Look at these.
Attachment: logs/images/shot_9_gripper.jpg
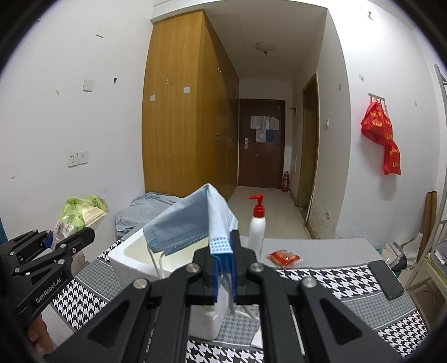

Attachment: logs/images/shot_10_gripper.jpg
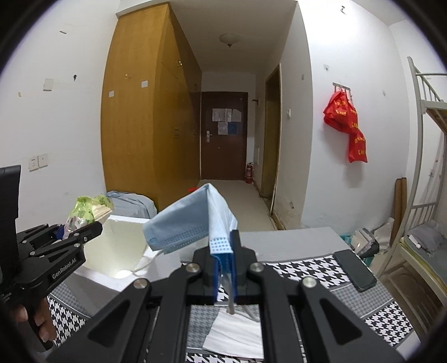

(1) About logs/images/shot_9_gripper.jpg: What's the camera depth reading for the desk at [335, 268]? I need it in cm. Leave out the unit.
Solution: 37.4
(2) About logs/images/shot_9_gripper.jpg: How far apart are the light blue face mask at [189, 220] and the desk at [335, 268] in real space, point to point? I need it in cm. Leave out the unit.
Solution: 45.0
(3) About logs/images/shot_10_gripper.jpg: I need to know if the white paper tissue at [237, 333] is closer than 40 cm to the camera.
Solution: yep
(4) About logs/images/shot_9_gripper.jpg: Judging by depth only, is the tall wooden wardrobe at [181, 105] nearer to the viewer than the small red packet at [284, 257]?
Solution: nope
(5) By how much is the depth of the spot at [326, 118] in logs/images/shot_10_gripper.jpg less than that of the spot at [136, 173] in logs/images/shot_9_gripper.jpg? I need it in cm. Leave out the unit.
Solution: 43.6
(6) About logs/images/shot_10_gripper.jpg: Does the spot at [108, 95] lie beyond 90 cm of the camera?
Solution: yep
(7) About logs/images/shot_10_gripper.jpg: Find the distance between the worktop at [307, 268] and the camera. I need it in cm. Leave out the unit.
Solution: 37.4
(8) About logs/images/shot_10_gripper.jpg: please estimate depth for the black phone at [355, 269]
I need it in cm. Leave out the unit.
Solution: 31.9
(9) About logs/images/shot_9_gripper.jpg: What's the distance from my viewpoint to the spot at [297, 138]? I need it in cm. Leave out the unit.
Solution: 284.0
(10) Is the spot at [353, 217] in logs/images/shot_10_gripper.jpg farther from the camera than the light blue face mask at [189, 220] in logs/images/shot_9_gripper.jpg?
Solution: yep
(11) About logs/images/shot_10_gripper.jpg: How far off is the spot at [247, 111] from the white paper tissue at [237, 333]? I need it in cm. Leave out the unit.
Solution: 384.3
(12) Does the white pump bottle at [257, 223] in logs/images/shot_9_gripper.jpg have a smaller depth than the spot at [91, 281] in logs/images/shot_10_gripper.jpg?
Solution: nope
